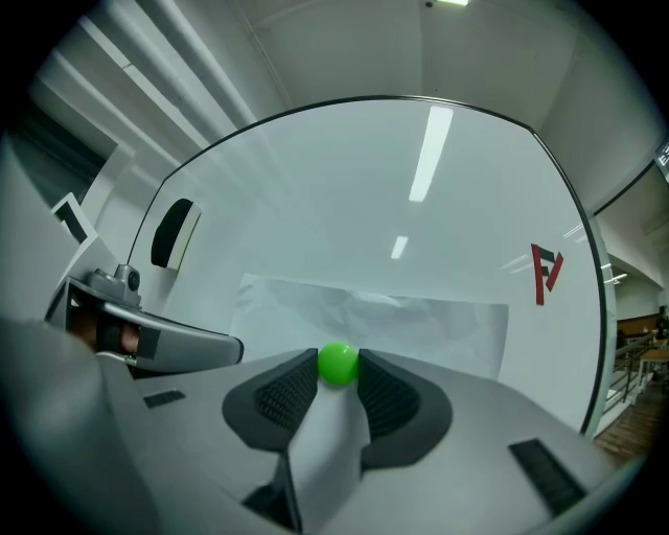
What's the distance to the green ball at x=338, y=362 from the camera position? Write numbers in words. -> ten centimetres
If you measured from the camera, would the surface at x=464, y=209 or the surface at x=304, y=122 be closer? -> the surface at x=464, y=209
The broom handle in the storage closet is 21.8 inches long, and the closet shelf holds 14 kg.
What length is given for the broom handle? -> The broom handle is given as 21.8 inches long.
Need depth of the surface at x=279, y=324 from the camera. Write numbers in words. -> twelve centimetres
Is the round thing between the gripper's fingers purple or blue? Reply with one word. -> Green
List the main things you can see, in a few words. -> Whiteboard, paper sheet, gripper, green ball, eraser-like object, tape marks
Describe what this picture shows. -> A gripper with dark fingers has a round green object at its tips, in front of a whiteboard with a large sheet of white paper on it.
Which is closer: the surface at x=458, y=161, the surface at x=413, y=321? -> the surface at x=413, y=321
